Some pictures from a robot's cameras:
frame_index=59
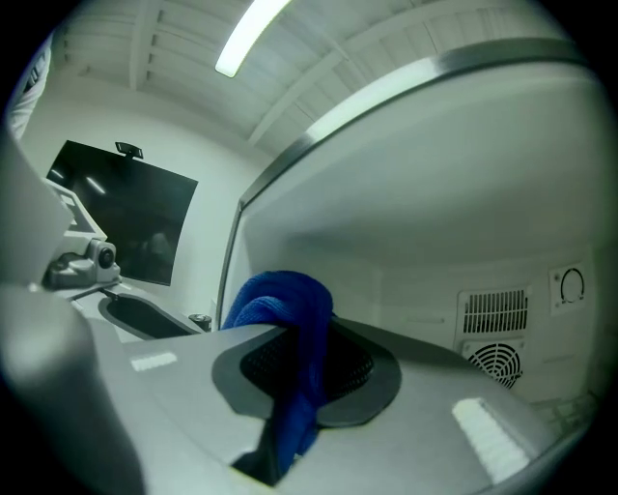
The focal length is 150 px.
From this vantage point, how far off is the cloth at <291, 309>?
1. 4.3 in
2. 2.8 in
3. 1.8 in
2. 2.8 in
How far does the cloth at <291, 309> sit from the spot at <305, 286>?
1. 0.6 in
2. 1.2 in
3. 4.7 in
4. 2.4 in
1. 0.6 in
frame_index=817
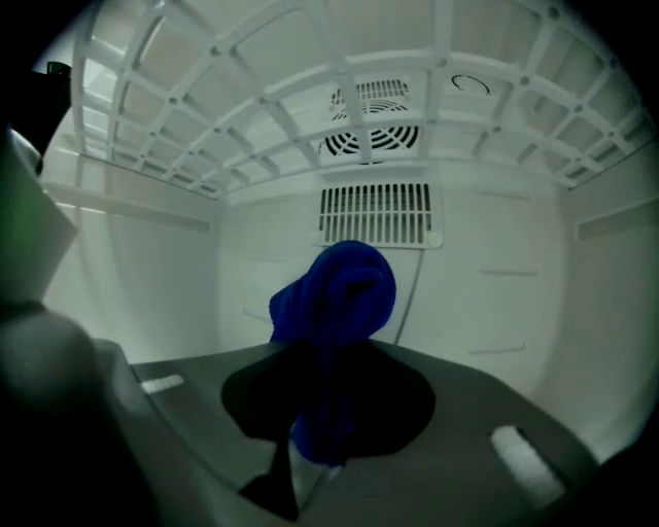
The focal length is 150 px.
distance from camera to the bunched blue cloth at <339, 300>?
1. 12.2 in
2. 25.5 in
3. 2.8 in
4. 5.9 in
3. 2.8 in
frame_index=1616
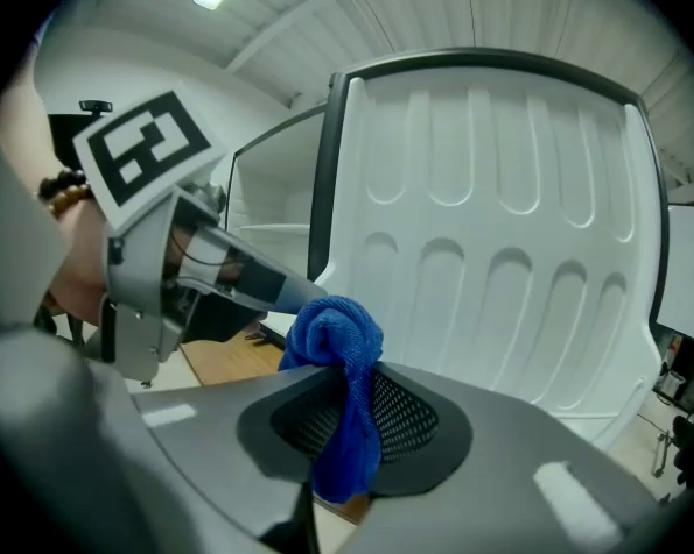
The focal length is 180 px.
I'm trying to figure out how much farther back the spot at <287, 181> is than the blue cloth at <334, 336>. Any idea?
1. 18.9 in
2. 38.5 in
1. 18.9 in
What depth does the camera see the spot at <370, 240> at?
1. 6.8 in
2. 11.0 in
1. 6.8 in
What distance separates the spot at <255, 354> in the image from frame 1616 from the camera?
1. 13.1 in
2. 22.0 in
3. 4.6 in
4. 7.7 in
1. 13.1 in
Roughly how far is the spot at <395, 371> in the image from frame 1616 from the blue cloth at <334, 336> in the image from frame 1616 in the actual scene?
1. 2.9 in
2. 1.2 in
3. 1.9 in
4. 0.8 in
2. 1.2 in
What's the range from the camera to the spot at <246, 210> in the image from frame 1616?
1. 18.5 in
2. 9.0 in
1. 18.5 in
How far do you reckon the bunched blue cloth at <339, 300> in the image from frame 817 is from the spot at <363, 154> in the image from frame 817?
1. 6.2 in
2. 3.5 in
2. 3.5 in
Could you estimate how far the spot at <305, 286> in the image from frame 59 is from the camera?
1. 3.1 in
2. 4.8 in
1. 3.1 in
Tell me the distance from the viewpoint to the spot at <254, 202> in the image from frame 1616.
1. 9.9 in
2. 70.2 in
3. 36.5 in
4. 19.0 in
4. 19.0 in
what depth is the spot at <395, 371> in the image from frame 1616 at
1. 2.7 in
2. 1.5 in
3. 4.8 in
1. 2.7 in
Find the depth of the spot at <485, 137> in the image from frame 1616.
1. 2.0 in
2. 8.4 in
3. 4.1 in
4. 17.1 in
3. 4.1 in
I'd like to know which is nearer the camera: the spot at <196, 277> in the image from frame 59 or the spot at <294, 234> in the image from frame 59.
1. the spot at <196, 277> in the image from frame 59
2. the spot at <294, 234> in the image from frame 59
2. the spot at <294, 234> in the image from frame 59
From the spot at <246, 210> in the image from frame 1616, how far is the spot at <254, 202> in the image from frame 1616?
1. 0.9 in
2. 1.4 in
2. 1.4 in
